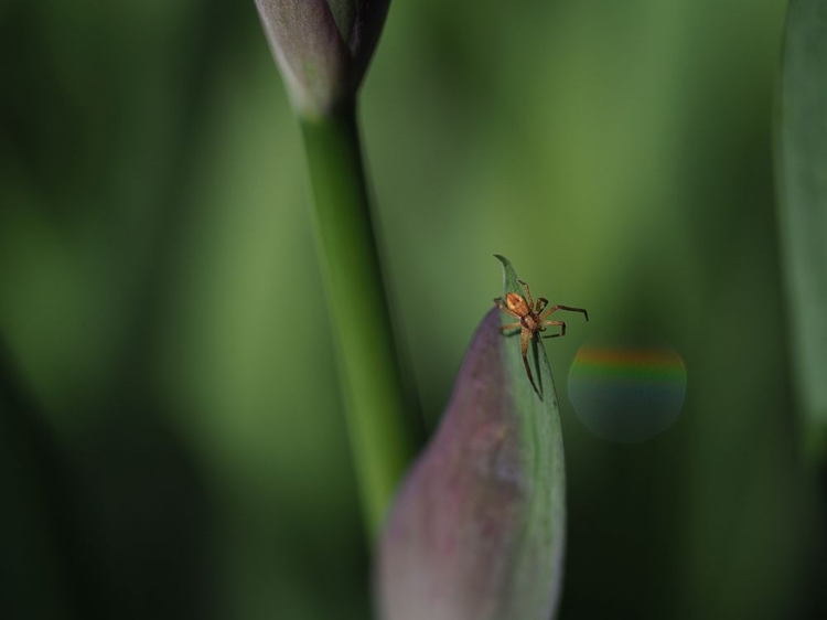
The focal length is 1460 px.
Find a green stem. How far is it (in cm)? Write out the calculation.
Location: (360, 311)
Edge pixels: (330, 116), (379, 526)
Span in pixels = √((379 - 330)² + (526 - 116)²) = 413 px
True span ≈ 4.2 cm
Distance = focal length × true span / span in pixels = 1460 × 4.2 / 413 = 14.8 cm
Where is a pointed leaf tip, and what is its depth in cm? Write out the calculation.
Location: (482, 499)
Edge pixels: (452, 618), (512, 267)
Span in pixels = √((512 - 452)² + (618 - 267)²) = 356 px
True span ≈ 3.1 cm
Distance = focal length × true span / span in pixels = 1460 × 3.1 / 356 = 12.7 cm
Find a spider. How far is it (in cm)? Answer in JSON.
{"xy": [532, 318], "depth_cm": 15.4}
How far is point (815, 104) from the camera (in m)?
0.149
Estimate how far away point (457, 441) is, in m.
0.128
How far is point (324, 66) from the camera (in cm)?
14.5
